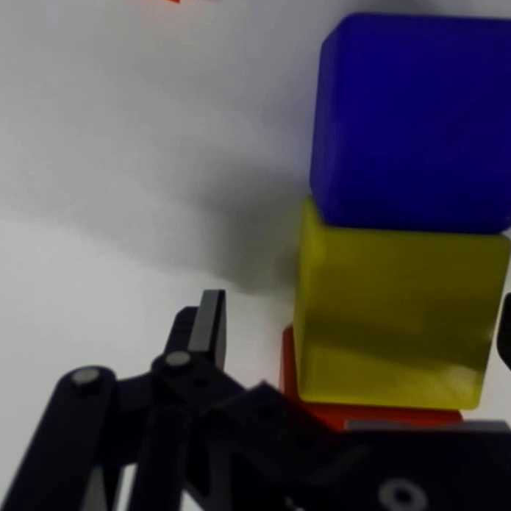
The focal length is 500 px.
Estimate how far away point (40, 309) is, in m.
0.187
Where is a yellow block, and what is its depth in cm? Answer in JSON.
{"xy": [398, 291], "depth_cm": 12.9}
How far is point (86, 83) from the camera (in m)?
0.164
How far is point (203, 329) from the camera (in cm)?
13.1
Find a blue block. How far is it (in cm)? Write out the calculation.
Location: (431, 96)
Opposite edges: (426, 230), (436, 16)
Size in the image = sqrt((436 - 426)^2 + (230 - 16)^2) = 214 px
Real size ≈ 4.9 cm
Distance = focal length * real size / size in the image = 500 * 4.9 / 214 = 11.4 cm
